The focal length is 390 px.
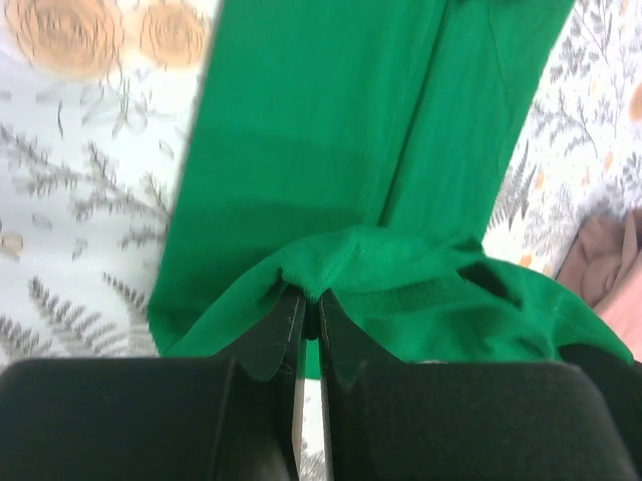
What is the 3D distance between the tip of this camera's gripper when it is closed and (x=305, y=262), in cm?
1.1

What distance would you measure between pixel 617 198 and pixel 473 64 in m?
0.29

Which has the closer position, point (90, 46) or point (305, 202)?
point (90, 46)

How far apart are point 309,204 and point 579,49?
276 millimetres

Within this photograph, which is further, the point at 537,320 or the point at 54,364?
the point at 537,320

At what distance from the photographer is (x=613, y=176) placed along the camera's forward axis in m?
0.41

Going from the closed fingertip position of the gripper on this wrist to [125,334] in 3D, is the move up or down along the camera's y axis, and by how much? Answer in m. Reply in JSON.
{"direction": "down", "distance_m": 0.029}

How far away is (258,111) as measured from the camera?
0.20 m

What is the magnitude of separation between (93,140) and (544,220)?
0.38 m

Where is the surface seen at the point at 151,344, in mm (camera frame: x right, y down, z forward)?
(-87, 54, 212)

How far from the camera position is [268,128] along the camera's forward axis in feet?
0.68

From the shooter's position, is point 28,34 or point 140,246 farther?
point 140,246

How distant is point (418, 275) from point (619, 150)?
35.3 cm

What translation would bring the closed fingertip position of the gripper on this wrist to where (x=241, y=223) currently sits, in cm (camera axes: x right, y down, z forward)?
(-3.7, -2.9, 6.4)

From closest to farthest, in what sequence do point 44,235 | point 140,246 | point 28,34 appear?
1. point 28,34
2. point 44,235
3. point 140,246

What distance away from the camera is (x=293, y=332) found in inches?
3.81

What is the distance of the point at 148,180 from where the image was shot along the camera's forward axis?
188mm

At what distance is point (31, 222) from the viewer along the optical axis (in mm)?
169

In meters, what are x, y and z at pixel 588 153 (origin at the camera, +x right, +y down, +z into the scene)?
(0.265, -0.087, 0.375)

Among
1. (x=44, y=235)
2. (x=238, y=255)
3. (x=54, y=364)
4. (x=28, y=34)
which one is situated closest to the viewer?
(x=54, y=364)

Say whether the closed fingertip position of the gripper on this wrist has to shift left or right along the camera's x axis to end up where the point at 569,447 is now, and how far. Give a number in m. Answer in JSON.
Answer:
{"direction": "right", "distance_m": 0.021}

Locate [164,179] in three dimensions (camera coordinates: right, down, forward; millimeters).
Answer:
(-73, -31, 191)

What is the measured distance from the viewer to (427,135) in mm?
261

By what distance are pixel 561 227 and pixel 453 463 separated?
434 millimetres

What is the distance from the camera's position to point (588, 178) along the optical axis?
1.275 ft

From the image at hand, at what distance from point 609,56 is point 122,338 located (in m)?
0.44

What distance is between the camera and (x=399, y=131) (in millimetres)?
249
